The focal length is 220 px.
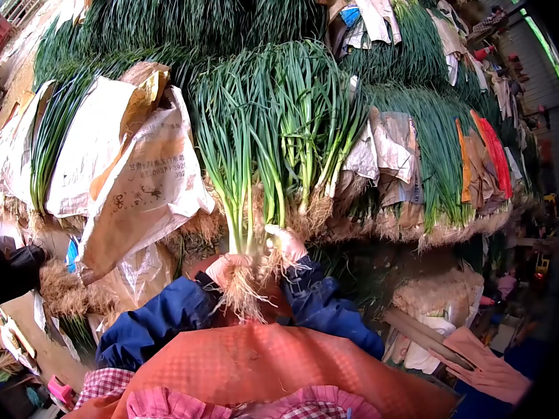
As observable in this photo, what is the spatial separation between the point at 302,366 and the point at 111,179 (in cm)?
57.4

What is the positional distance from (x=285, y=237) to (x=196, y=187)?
1.155ft

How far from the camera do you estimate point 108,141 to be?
0.485m

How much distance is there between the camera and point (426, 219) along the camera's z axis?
852 mm

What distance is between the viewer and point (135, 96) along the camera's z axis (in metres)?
0.499

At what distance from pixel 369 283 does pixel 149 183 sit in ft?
4.777

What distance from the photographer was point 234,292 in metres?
0.352

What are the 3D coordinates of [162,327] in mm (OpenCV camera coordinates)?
(-173, 185, 255)

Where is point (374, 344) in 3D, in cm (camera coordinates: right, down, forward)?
(15.4, 21.4, 26.5)

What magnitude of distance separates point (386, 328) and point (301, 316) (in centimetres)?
164.6

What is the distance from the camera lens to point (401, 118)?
2.966ft

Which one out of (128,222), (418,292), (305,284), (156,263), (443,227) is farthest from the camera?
(418,292)

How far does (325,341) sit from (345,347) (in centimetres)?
3.5

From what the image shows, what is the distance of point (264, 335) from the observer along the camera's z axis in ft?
0.789

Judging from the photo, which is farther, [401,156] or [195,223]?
[401,156]

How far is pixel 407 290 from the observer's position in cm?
139.6

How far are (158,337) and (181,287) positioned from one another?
0.104m

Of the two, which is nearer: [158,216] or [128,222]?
[128,222]

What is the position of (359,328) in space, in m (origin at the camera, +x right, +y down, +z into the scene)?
(0.129, 0.189, 0.286)

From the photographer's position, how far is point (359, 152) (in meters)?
0.634

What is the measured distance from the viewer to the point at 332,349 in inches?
9.11

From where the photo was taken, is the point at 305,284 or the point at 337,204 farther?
the point at 337,204

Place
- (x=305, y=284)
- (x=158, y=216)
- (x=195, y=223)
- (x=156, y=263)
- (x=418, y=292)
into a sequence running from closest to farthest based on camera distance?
(x=305, y=284), (x=158, y=216), (x=195, y=223), (x=156, y=263), (x=418, y=292)
